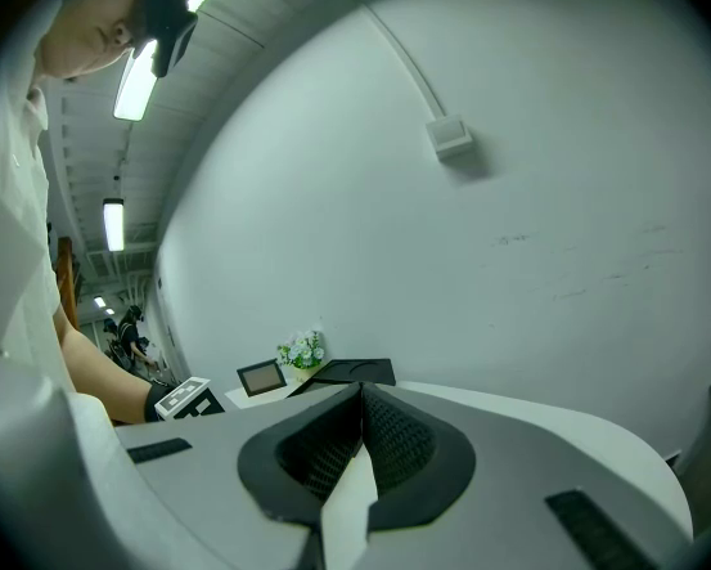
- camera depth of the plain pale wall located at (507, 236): 35.7 centimetres
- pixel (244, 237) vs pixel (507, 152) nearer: Pixel (507, 152)
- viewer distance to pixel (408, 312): 49.6 centimetres
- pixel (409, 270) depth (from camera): 48.1 centimetres
